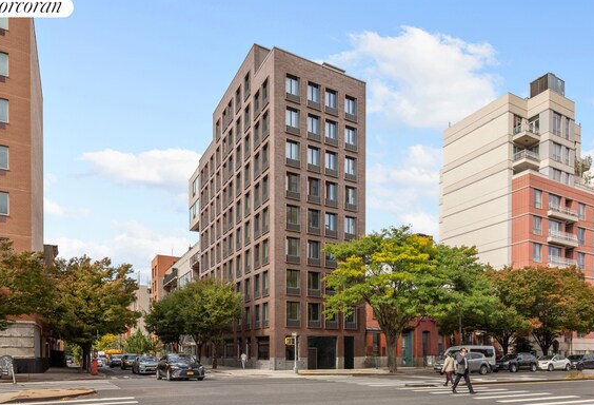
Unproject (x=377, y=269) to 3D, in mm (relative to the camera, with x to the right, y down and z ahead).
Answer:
(6579, 5457, 47912)

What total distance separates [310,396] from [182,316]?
42.3 metres

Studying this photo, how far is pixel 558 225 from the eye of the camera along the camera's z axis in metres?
79.1

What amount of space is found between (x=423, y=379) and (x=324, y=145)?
3122 centimetres

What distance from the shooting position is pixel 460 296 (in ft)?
153

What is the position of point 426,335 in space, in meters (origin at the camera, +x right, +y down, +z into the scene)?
(13.63, 14.07, 61.96)

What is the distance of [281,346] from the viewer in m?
55.2

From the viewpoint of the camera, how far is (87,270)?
47494mm

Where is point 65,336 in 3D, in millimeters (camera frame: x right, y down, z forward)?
(-19158, 11125, 48544)

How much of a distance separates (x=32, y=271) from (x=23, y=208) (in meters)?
8.53

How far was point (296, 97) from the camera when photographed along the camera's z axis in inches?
2378

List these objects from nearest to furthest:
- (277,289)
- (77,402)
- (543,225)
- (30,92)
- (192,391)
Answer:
(77,402), (192,391), (30,92), (277,289), (543,225)

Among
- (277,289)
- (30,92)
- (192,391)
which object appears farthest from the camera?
(277,289)

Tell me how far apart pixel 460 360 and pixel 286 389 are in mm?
7953

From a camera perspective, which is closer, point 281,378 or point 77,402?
point 77,402

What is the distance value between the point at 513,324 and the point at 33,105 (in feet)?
157

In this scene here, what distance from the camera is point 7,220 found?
43.4 metres

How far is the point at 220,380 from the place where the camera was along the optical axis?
36.6 metres

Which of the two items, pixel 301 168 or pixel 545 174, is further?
pixel 545 174

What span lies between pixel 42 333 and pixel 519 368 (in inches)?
1648

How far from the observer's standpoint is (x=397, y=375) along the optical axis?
41240 millimetres

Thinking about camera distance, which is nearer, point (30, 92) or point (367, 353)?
point (30, 92)

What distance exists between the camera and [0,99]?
1751 inches
